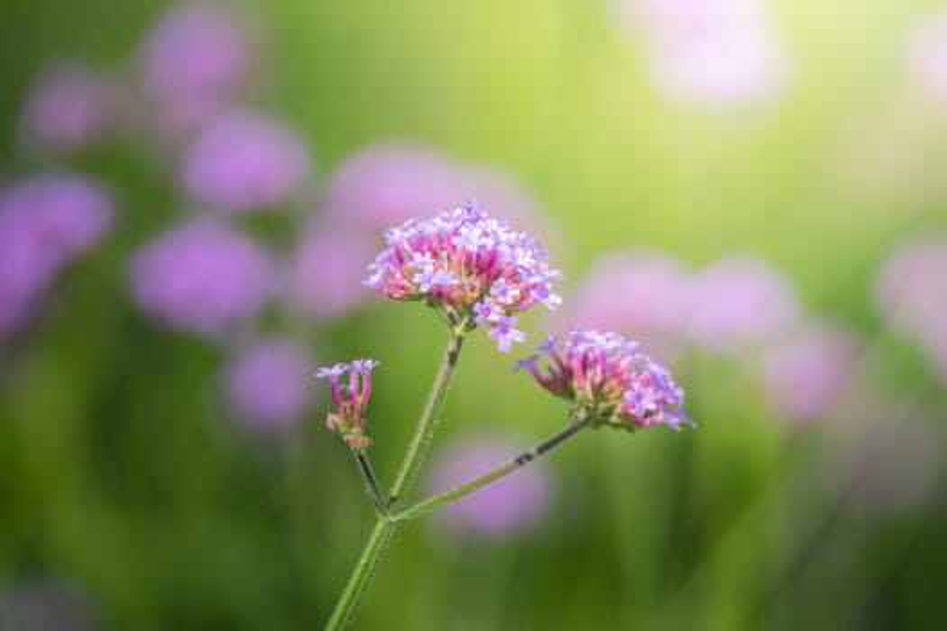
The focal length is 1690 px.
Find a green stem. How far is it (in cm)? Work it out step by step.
Pixel: (487, 476)
Edge pixels: (392, 520), (587, 424)
Size in the image = √((587 - 392)² + (520 - 424)²) = 217 px
True size ≈ 3.5 cm
Depth = focal length × true size / size in the image = 1690 × 3.5 / 217 = 27.3 cm
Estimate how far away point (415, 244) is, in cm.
31.0
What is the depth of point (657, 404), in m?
0.30
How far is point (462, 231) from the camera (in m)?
0.30
